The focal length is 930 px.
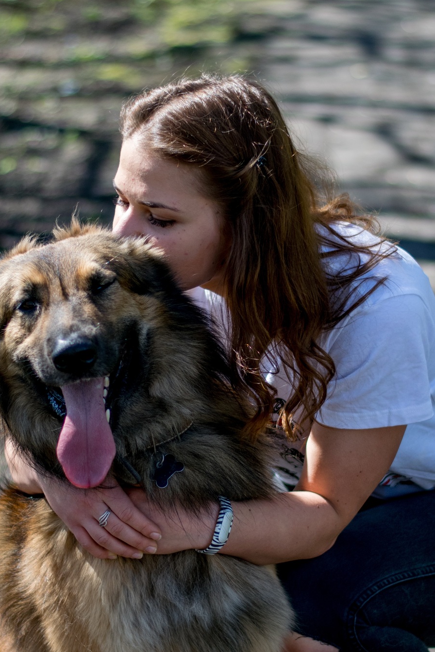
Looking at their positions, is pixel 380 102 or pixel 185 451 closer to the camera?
pixel 185 451

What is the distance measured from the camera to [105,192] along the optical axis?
20.6 ft

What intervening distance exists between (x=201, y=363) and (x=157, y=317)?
175 millimetres

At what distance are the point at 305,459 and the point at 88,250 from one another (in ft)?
2.73

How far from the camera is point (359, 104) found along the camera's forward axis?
24.1 feet

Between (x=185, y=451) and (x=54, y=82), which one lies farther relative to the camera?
(x=54, y=82)

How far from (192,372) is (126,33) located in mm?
6857

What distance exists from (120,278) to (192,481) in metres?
0.55

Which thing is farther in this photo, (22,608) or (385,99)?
(385,99)

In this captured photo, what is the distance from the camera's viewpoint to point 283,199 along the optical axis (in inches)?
91.9

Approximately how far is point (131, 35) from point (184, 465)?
6.94 meters

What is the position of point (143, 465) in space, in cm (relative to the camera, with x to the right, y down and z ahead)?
(-19, 36, 238)

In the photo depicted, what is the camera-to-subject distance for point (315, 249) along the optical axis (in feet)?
7.75

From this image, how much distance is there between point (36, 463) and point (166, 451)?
14.1 inches

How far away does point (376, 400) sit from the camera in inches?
87.8

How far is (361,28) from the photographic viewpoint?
28.8ft

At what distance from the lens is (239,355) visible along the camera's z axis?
8.16 feet

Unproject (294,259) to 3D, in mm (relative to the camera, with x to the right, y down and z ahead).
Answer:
(193, -164, 2312)

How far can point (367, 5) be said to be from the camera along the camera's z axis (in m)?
9.30

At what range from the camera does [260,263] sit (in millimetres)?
2325

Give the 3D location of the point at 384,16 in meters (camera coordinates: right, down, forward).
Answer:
(1.62, -2.99, 9.06)
